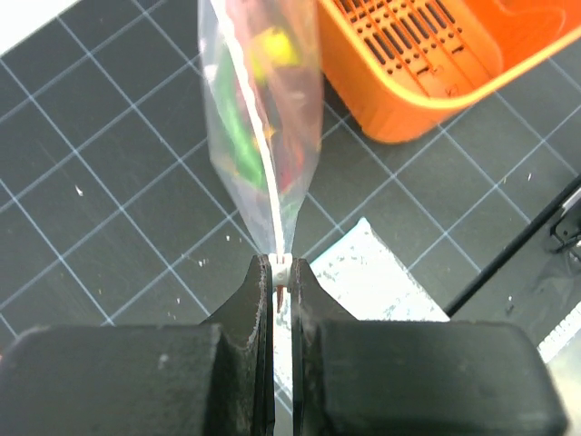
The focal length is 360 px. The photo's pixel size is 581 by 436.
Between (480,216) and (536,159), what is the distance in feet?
0.41

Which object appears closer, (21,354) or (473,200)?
(21,354)

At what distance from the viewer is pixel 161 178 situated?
0.50 metres

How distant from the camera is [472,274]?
0.49 meters

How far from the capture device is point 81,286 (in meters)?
0.47

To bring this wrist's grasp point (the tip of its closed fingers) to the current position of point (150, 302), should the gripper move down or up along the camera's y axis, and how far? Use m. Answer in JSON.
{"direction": "down", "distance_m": 0.092}

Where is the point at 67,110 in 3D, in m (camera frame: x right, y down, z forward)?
(-0.322, -0.157, 0.507)

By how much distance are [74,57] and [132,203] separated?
9.49 inches

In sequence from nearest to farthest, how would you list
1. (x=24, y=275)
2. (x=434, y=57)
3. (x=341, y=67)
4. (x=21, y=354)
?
1. (x=21, y=354)
2. (x=341, y=67)
3. (x=24, y=275)
4. (x=434, y=57)

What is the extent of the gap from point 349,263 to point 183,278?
223 millimetres

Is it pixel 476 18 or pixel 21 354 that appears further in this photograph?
pixel 476 18

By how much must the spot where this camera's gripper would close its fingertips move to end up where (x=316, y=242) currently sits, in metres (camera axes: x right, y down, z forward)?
(0.037, 0.012, 0.339)

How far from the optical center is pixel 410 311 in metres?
0.48

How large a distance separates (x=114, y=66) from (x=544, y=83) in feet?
2.11

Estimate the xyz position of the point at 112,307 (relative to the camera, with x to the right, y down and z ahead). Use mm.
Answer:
(-237, 116, 468)

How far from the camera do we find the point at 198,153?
1.649 feet

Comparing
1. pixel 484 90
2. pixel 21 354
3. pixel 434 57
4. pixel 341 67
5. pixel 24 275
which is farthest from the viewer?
pixel 434 57

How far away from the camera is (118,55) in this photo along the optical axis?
0.52m

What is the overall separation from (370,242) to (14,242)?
48.5 cm

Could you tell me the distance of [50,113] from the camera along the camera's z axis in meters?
0.51

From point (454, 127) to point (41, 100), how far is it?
60.1 centimetres

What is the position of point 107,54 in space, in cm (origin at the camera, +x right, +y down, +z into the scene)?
(-27.2, -24.4, 52.1)

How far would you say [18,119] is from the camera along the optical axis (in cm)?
50.3

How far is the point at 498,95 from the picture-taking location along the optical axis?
529mm

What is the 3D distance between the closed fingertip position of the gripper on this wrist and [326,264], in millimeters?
340

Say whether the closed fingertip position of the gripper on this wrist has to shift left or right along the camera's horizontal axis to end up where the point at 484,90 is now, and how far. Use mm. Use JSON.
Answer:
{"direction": "right", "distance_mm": 191}

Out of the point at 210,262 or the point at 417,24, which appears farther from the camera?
the point at 417,24
